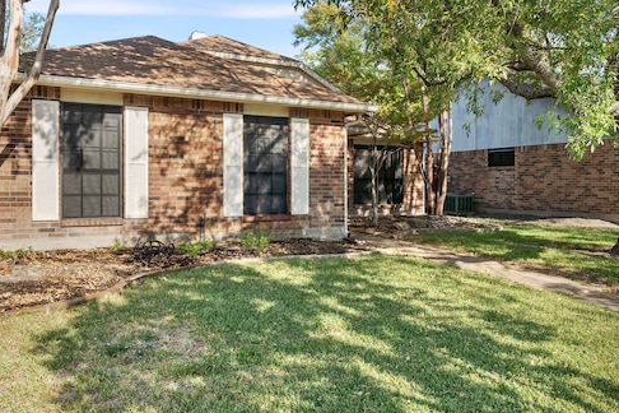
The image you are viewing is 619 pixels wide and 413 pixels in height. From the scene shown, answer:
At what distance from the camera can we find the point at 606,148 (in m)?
17.1

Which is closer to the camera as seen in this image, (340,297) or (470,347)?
(470,347)

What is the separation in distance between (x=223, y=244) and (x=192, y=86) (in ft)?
9.97

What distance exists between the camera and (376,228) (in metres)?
14.1

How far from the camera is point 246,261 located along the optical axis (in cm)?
816

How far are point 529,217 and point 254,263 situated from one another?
14.5m

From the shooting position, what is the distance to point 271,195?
10417 mm

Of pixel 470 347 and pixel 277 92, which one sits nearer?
pixel 470 347

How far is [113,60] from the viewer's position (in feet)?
31.9

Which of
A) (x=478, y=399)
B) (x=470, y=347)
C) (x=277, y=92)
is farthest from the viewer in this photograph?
(x=277, y=92)

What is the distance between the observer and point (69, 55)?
9.45m

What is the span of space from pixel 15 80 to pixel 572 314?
883 cm

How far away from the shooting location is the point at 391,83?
14402 millimetres

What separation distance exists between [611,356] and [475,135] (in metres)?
19.0

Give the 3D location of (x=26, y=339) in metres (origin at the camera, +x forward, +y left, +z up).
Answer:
(4.51, 2.52, -1.18)

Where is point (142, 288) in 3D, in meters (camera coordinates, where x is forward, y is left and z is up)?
(6.26, 2.07, -1.01)

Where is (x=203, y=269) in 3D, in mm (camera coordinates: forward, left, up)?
(7440, 1568, -923)

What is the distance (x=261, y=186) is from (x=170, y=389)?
6.90 m

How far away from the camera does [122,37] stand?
11.5 meters

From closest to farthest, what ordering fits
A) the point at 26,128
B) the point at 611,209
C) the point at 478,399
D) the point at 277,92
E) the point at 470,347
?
the point at 478,399 → the point at 470,347 → the point at 26,128 → the point at 277,92 → the point at 611,209

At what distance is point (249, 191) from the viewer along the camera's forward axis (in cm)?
1020

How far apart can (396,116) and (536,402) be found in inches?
432
